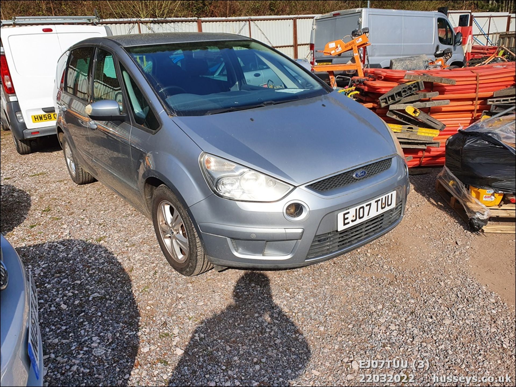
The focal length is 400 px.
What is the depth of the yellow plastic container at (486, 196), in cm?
335.7
